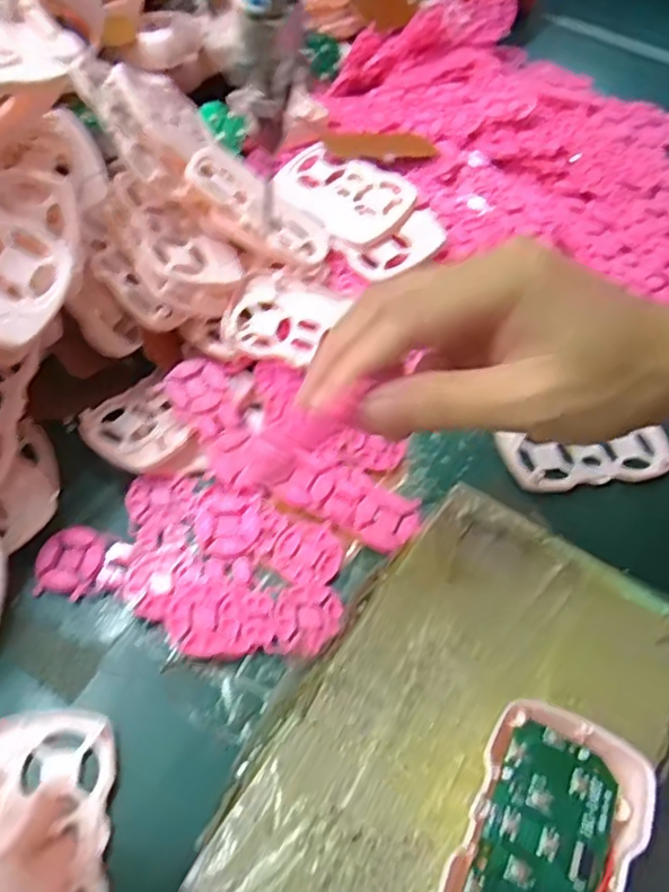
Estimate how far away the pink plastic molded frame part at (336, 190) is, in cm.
40.7
